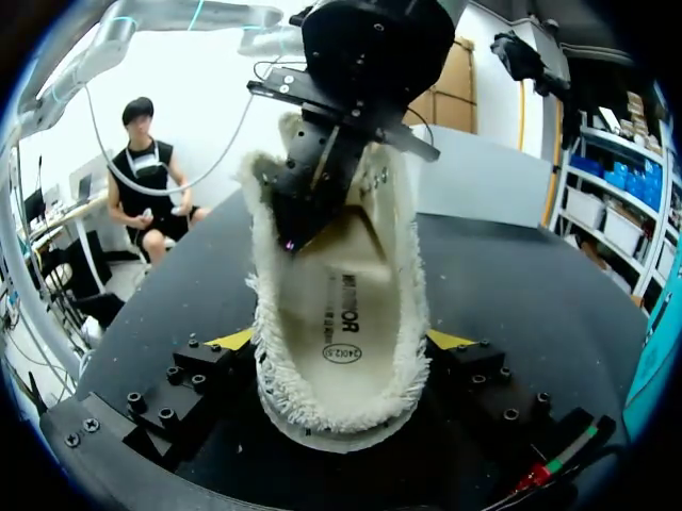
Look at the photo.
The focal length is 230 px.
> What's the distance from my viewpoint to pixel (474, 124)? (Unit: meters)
~1.250 meters
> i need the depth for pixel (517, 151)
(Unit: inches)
~10.8 inches
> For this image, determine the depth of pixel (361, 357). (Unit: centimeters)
~9.5 centimeters
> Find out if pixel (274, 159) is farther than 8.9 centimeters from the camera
yes
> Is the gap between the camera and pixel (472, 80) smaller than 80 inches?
yes
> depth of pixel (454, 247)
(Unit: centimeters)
~24.3 centimeters
